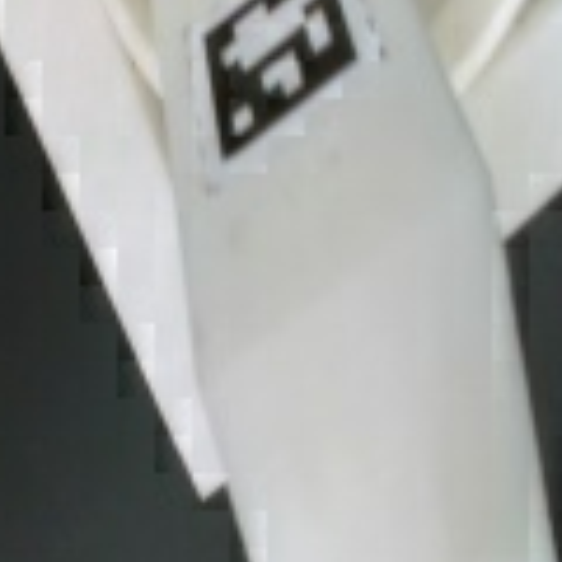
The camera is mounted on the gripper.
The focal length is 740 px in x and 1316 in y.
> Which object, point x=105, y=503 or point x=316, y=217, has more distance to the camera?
point x=105, y=503
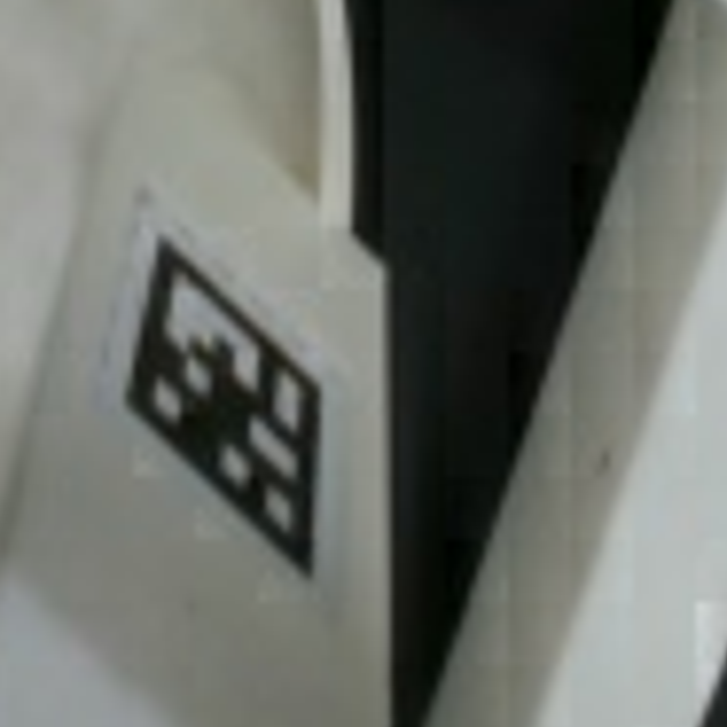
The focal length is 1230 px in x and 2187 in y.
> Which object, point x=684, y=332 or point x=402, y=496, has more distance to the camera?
point x=402, y=496
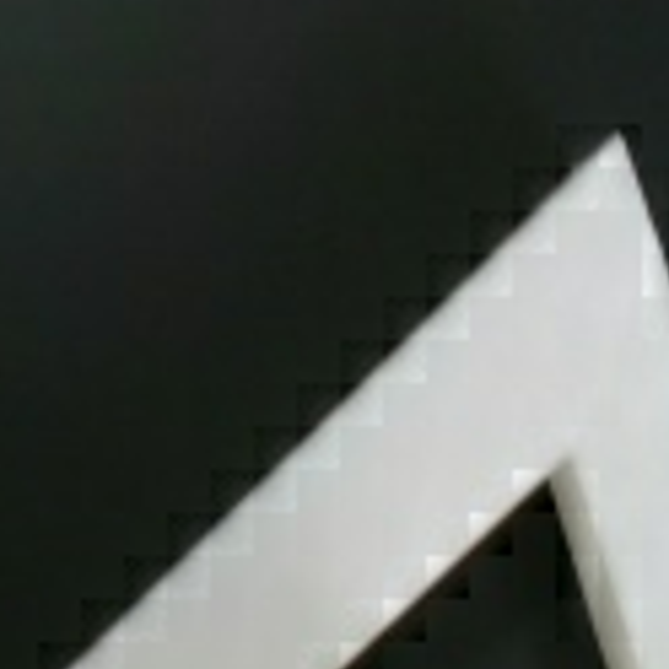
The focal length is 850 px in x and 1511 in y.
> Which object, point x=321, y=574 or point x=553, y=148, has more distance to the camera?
point x=553, y=148
